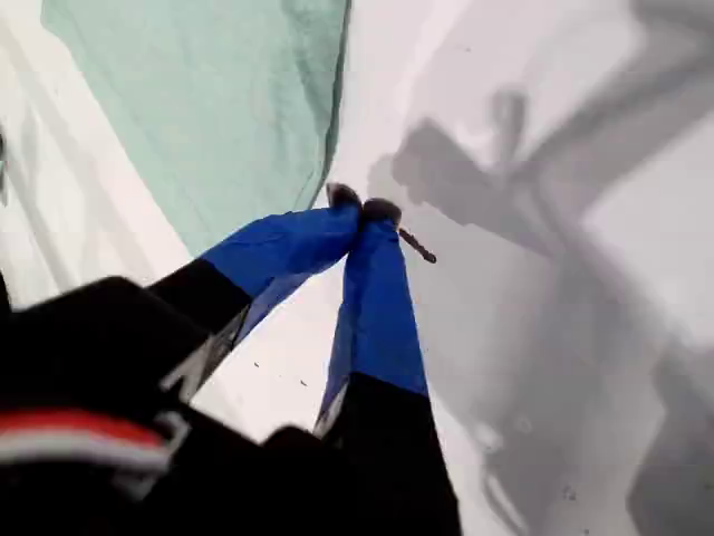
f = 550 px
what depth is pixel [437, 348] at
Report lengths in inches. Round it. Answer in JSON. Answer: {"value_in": 8}
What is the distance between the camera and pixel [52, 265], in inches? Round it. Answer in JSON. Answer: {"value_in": 20}
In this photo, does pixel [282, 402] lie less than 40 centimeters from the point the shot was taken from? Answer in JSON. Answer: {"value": true}
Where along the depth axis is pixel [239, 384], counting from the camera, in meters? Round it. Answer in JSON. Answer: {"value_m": 0.30}
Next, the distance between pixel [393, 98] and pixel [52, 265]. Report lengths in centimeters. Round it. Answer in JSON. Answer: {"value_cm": 43}
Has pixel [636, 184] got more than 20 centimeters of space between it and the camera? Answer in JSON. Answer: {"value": false}
